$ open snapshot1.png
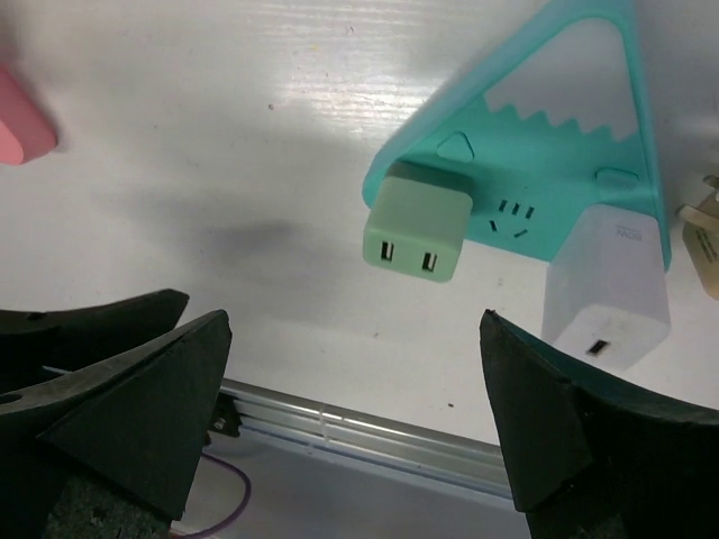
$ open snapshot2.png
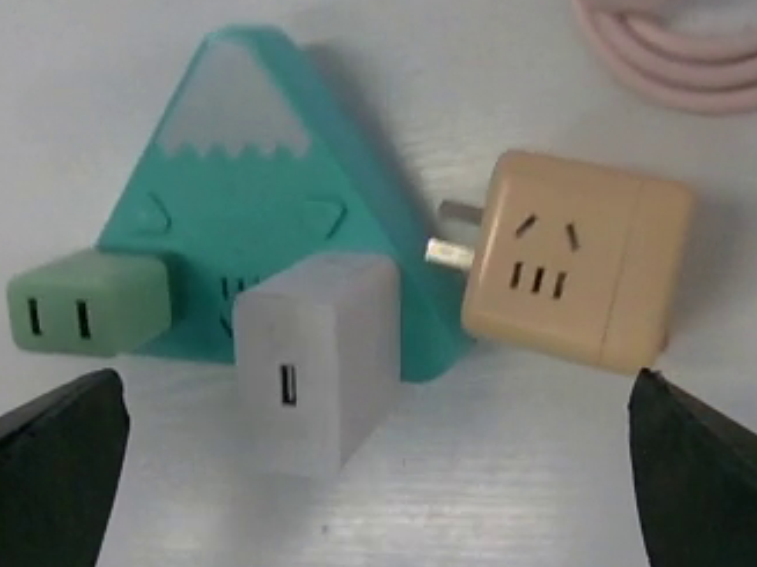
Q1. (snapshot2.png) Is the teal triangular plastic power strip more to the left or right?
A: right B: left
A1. B

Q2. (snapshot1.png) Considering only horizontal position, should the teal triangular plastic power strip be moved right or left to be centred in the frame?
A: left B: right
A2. A

